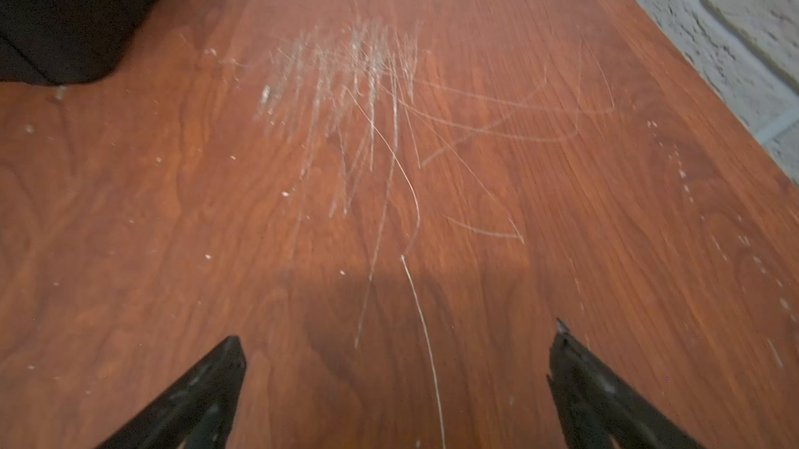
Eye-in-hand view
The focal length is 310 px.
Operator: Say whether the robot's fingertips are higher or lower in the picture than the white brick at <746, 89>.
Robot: Lower.
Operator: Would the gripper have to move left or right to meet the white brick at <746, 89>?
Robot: Right.
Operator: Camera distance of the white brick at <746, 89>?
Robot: Approximately 10.4 inches.
